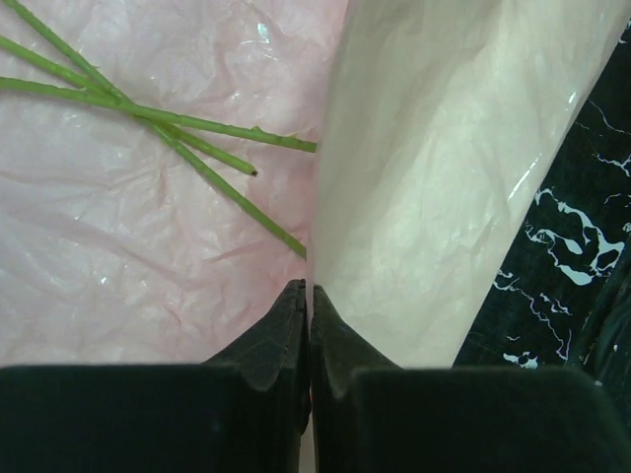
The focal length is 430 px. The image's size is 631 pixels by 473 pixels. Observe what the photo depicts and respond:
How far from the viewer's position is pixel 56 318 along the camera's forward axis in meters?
0.20

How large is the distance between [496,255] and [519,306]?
0.361ft

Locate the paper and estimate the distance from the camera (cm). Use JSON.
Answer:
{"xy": [433, 168], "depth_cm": 16.0}

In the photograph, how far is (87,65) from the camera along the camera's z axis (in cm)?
19.5

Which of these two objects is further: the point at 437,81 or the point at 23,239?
the point at 23,239

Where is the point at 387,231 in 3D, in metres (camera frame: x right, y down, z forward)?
(0.027, -0.002, 0.156)

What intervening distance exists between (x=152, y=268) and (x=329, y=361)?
0.16m

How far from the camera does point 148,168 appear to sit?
0.685 feet

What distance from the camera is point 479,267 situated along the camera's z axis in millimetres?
170

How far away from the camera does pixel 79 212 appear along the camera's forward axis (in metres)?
0.20

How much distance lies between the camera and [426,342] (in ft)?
0.54

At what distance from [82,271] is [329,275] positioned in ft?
0.43

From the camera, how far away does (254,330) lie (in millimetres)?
97

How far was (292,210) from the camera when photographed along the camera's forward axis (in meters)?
0.23

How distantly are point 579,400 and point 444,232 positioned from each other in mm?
136

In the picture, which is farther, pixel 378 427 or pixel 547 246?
pixel 547 246

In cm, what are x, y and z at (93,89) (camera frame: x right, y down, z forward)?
(-10.5, -6.9, 19.9)
